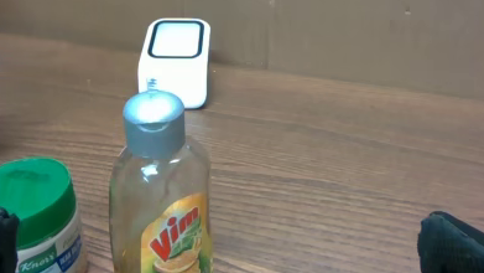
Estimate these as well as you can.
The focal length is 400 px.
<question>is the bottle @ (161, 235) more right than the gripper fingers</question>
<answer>No</answer>
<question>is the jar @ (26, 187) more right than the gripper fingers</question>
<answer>No</answer>
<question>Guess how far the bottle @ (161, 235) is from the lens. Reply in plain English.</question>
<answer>Close to 8.6 inches.</answer>
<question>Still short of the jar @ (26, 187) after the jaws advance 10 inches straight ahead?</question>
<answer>No</answer>
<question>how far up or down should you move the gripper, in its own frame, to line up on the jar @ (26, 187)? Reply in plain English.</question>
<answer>You'd move 4.0 inches down.</answer>
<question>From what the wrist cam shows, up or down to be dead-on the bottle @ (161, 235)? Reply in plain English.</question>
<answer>Nudge it down.</answer>
